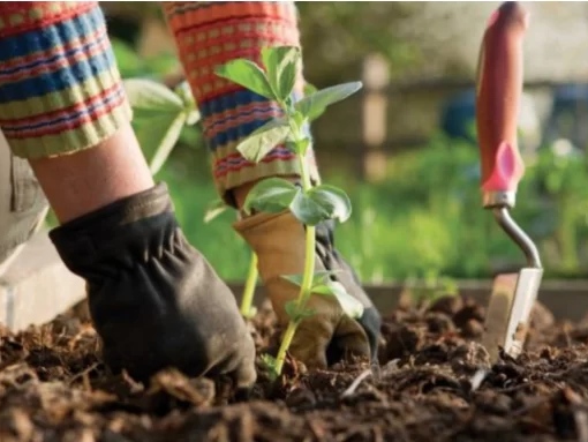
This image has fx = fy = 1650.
Input: What's the camera's distance to the black gardening glove @ (155,292)? No need to be exact. Tell me briefly.
Output: That's 122 centimeters.
Input: Say how far the tan gardening glove @ (329,315) is from the black gardening glove @ (155,292). No need to be exact. Tell me briefly.
Output: 18 centimeters or so.
Input: What is the depth value of the tan gardening glove @ (329,315)? No need to be exact. Tell me briefly.
Output: Close to 134 centimeters.
Input: At what distance from the camera does the glove cuff @ (119,233) appear? No need to be exact. Tell me briefly.
Output: 122 centimeters, roughly.
Input: Tell me how far into the scene the surface at (68,128) sits, measured from the camera. No need to be exact. Tell me briefly.
Output: Estimated at 122 centimeters.
Input: Work out how far the surface at (1,105) is from the camera's viewpoint. No need to be exact. Tell me briefly.
Output: About 121 centimeters from the camera.
